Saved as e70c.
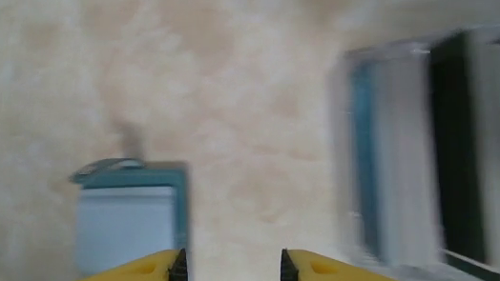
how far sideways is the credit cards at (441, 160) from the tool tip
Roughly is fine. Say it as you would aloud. Eighty-two millimetres to the right.
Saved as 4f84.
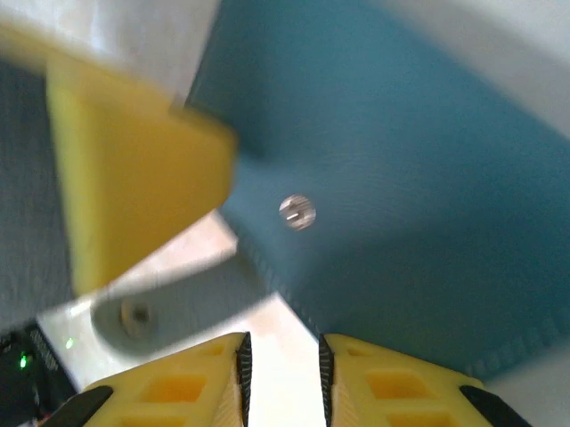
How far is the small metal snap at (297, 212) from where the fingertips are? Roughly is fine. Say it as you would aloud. Thirty-seven millimetres.
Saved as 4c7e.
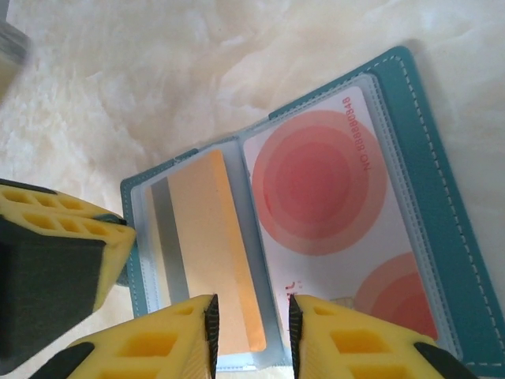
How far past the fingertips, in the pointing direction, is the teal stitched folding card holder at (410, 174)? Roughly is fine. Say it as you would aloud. Twenty-seven millimetres.
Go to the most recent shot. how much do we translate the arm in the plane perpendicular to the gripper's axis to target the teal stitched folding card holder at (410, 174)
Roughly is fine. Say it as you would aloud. Fifty-two millimetres to the right and thirty-three millimetres up.
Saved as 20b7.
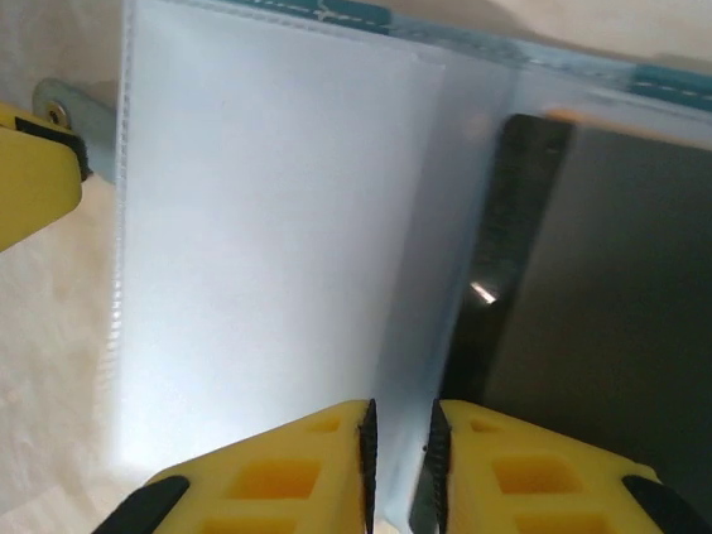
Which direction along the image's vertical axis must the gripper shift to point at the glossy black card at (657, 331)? Up.
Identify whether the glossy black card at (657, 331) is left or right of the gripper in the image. Right.
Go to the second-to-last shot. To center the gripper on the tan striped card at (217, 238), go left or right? Left.
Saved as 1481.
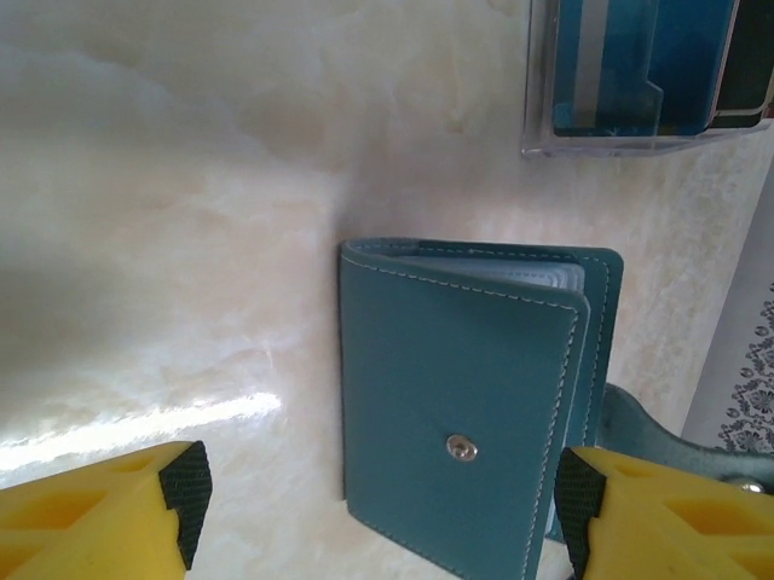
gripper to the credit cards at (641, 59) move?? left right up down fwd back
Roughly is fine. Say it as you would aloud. Ninety-five millimetres to the right, seventy-three millimetres up and one hundred twenty-five millimetres forward.
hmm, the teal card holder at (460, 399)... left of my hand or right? Right.
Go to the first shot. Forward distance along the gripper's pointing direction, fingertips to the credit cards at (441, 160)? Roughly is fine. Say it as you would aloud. Fifty-eight millimetres.
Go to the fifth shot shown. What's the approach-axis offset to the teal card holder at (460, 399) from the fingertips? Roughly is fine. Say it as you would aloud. Thirty-five millimetres.
